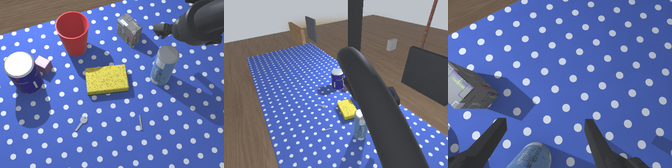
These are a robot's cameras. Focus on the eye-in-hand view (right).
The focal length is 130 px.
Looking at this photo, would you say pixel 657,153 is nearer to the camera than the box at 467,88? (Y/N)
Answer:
N
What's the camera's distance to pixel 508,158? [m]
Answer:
0.213 m
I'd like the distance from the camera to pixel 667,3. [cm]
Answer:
27.1 cm
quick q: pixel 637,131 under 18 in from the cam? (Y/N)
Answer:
Y
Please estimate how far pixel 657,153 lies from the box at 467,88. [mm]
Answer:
312 mm
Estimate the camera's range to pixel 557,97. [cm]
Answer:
23.3 cm
